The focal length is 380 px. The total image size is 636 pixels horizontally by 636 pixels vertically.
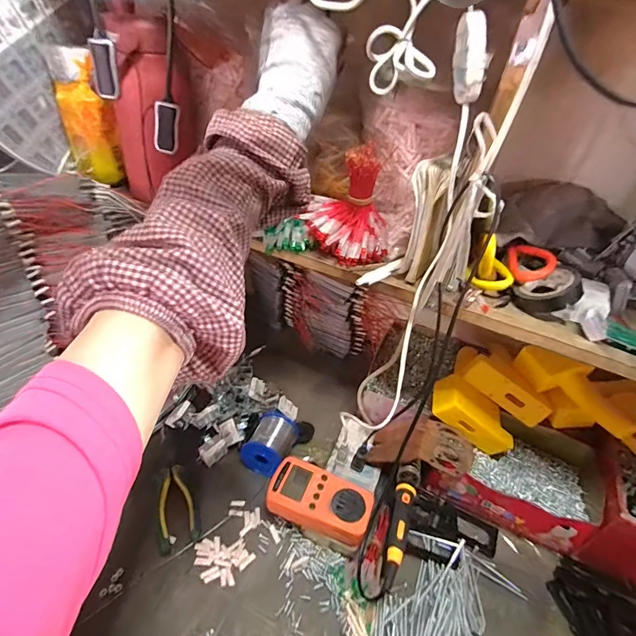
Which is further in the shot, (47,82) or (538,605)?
(47,82)

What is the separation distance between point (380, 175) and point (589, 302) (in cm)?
26.7

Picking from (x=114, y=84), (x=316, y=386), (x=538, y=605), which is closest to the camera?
(x=114, y=84)

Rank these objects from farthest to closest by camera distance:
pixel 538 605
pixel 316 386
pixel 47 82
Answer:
pixel 316 386 > pixel 47 82 > pixel 538 605

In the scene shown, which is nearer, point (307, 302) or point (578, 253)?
point (578, 253)

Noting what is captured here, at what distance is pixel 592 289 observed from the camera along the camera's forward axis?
42.3cm

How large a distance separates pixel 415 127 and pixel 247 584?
0.55 m

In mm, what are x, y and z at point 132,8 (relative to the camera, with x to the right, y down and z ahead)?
(-217, -361, 447)

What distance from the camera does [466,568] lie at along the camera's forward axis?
0.48m

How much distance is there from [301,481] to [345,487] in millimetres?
57

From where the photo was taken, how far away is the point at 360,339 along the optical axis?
0.79 m

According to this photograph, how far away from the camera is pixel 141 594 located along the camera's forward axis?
43.0cm

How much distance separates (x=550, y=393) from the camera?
1.884 ft

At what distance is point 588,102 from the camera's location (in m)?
0.47

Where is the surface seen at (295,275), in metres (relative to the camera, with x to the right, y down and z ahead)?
(-0.045, -0.085, 0.762)

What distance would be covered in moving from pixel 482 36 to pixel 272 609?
22.87 inches

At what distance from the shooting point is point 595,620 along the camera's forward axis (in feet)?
1.47

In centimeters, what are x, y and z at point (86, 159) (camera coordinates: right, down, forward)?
(-32.4, -22.2, 53.6)

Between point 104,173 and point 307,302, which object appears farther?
point 307,302

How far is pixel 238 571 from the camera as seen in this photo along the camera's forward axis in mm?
458

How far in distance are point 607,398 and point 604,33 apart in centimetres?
47.0

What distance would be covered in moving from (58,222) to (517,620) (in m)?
0.76

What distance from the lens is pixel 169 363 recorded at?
0.25 metres
